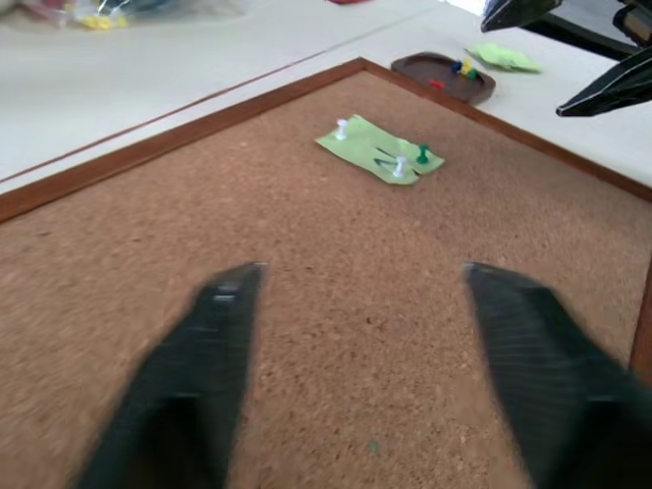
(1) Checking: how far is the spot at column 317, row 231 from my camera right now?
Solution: 211 mm
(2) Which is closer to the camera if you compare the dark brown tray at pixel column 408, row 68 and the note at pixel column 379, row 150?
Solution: the note
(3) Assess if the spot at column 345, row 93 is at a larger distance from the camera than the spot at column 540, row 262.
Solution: yes
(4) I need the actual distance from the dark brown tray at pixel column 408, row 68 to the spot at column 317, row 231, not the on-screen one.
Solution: 260 mm
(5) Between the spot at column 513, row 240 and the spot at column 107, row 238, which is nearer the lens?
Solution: the spot at column 107, row 238
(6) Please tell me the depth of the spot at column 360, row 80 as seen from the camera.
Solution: 358 mm
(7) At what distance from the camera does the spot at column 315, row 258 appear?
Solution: 198 mm
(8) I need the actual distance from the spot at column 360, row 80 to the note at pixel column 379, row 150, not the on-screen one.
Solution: 120 mm
